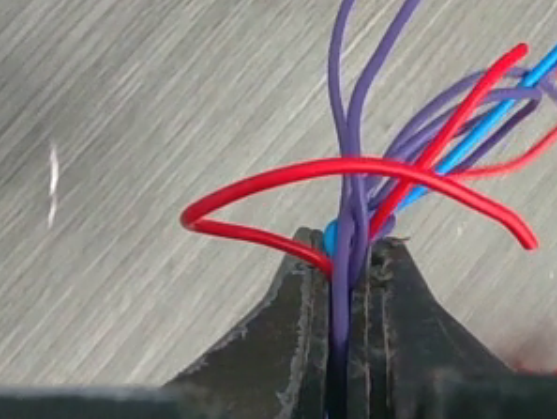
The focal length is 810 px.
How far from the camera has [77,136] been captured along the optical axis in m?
0.258

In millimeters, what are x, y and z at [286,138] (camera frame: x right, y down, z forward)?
(3, -25, 279)

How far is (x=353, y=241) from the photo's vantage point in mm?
134

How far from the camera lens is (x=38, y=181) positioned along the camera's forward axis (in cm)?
25.7

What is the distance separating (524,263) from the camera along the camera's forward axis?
0.320m

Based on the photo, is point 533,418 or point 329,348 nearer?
point 533,418

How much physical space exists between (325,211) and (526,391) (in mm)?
256

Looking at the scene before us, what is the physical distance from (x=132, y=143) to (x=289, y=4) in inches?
2.73

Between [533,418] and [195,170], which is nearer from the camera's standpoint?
[533,418]

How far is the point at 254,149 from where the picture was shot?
0.907 ft

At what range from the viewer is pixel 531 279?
32.2cm

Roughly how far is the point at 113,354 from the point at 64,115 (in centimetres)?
7.9

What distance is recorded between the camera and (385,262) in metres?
0.123

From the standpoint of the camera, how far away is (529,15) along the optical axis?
300 mm

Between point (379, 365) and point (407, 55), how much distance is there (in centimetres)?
21.7

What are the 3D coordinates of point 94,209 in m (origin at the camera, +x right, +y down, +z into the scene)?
(-0.057, -0.001, 0.264)

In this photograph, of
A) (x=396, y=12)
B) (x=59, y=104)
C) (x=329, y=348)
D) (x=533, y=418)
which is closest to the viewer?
(x=533, y=418)

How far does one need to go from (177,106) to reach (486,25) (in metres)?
0.120

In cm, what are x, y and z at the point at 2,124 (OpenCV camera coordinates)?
(-8.2, -2.6, 25.1)

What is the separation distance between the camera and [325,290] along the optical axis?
111 millimetres

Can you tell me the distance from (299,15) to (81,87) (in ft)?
0.245

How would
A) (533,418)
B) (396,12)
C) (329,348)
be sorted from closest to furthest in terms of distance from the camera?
(533,418) < (329,348) < (396,12)

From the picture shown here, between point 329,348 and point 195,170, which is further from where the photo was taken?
point 195,170
